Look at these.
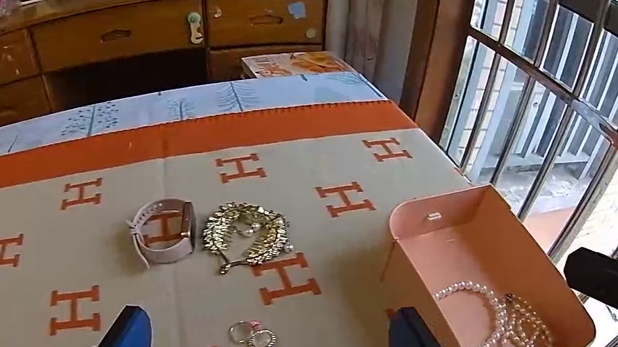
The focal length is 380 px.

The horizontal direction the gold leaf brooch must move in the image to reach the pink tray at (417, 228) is right.
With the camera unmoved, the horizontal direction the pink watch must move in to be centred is right.
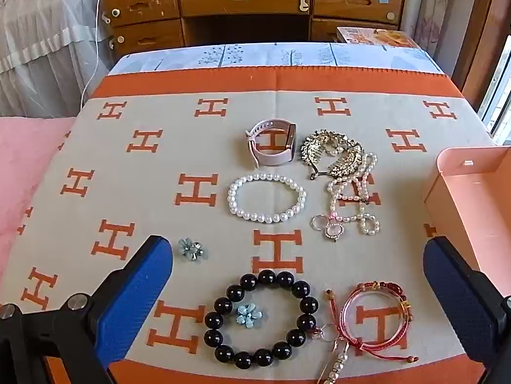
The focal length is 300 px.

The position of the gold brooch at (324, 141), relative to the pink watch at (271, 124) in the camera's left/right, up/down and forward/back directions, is 6.7 centimetres right, 2.3 centimetres down and 1.3 centimetres back.
